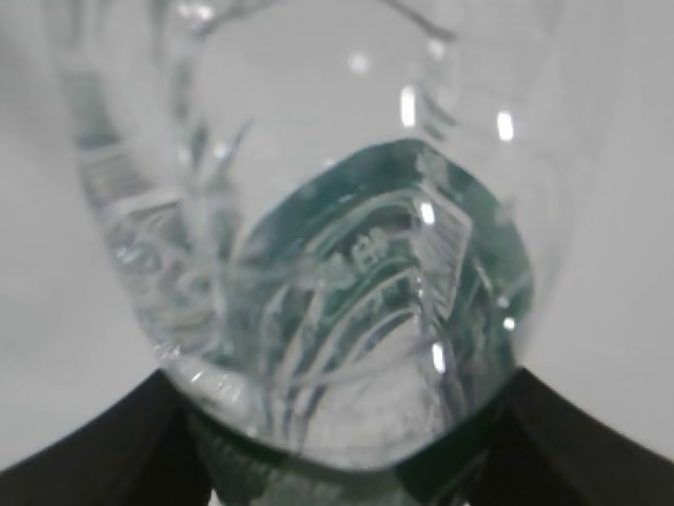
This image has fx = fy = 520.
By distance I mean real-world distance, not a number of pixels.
Please compute the straight-line distance between the spot at pixel (99,255) and the spot at pixel (7,146).
Answer: 67 millimetres
Would you say the spot at pixel (192,459) sits under 40 millimetres away from the camera? (yes/no)
Answer: No
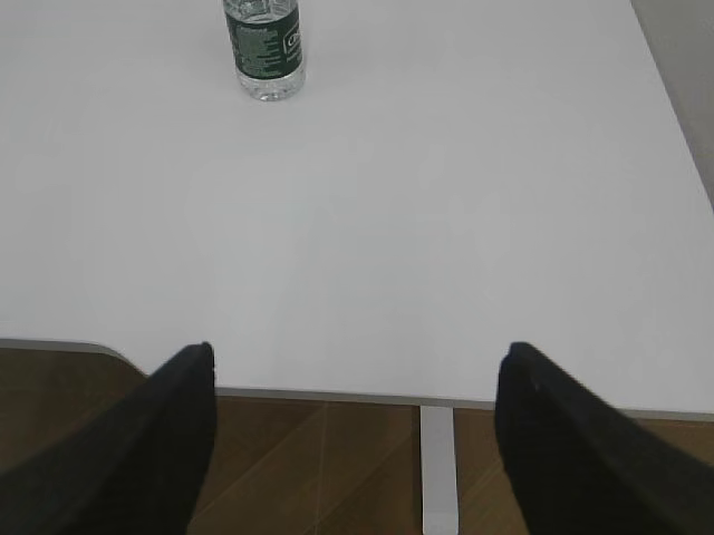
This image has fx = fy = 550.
Please compute the straight-line distance between the spot at pixel (170,339) and the white table leg @ (437,468).
Answer: 769 millimetres
Would you say the white table leg @ (437,468) sits under 400 millimetres away from the camera? (yes/no)
Answer: No
